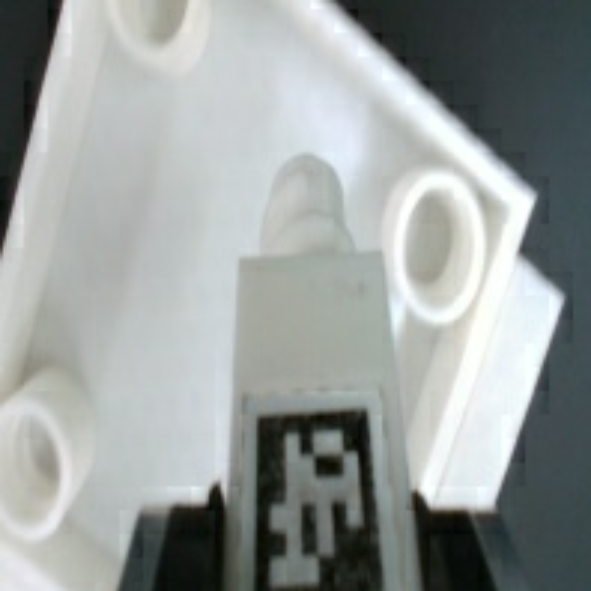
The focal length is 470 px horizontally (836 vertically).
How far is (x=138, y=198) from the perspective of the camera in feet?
0.65

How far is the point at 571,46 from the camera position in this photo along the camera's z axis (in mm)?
200

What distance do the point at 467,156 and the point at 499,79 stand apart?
0.03m

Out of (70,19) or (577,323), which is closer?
(70,19)

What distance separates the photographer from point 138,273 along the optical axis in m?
0.20

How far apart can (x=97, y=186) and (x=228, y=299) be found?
60mm

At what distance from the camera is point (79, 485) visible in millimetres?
191

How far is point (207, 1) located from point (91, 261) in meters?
0.08

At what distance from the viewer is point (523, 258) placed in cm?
20.4

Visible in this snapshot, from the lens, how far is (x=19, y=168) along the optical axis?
0.20m

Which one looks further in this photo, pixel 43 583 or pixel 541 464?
pixel 541 464

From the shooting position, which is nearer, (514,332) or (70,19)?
(70,19)

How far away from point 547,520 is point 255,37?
176 millimetres

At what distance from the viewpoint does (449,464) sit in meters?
0.20

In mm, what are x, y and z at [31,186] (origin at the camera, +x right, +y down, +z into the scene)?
(-98, -23, 175)

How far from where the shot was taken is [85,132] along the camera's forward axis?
0.637 feet

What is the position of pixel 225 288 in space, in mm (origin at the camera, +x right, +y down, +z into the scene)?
(-30, -2, 201)

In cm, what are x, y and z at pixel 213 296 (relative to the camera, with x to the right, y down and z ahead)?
(-3.5, 0.0, 20.1)

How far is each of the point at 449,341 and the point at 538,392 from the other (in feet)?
0.15

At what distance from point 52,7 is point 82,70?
0.079 ft

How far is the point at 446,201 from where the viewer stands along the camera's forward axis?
19.4cm
